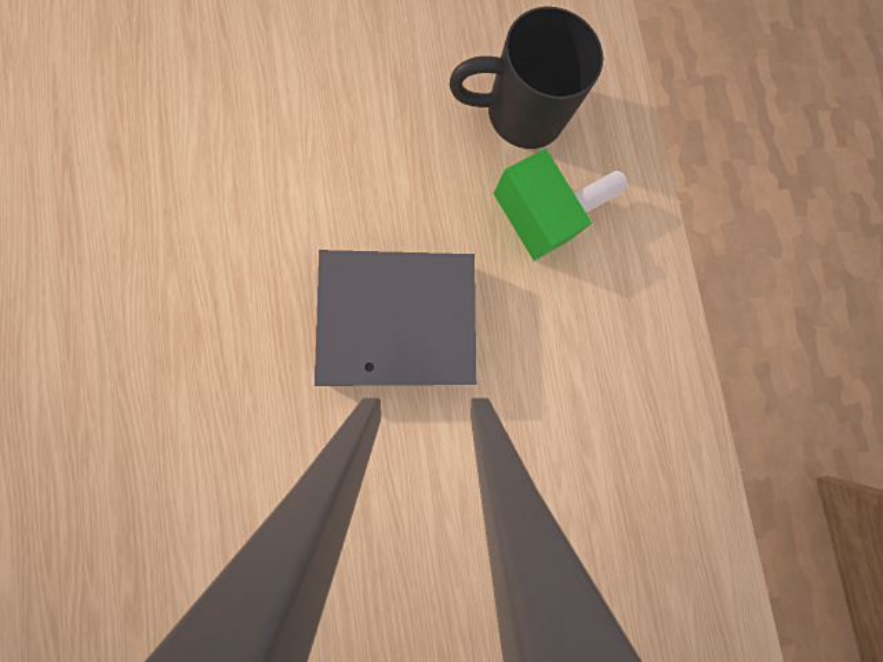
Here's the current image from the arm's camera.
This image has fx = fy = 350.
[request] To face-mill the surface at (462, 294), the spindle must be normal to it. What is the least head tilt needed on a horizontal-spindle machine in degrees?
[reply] 90 degrees
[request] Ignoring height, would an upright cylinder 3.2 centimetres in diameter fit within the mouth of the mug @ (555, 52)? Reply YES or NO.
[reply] YES
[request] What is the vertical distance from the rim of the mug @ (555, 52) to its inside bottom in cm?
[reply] 5.4 centimetres
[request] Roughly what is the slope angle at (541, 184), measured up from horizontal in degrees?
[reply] 0 degrees
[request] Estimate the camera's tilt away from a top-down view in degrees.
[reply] 8 degrees
